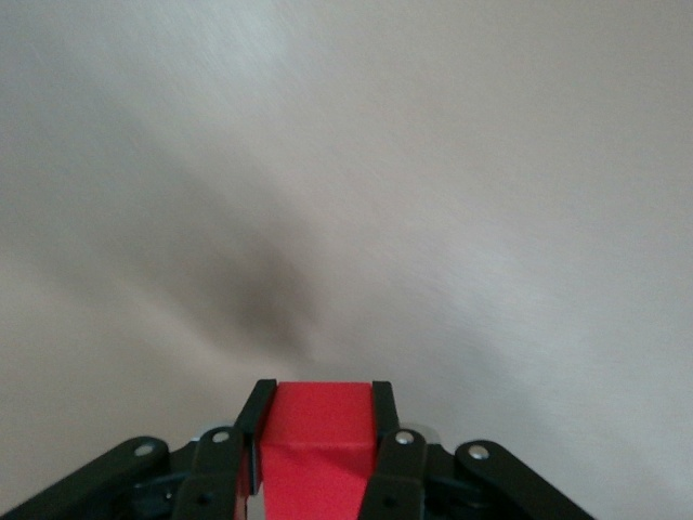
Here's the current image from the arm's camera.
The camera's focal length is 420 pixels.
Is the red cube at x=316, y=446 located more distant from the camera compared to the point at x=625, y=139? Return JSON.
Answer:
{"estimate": false}
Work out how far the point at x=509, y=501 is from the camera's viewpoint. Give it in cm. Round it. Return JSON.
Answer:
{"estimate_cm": 9}
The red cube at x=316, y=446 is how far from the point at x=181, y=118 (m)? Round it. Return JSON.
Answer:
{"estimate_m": 0.14}
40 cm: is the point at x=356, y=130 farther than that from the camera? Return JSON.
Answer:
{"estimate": false}
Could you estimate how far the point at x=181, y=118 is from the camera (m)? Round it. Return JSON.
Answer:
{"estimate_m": 0.18}
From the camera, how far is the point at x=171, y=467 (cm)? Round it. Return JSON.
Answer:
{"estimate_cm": 11}
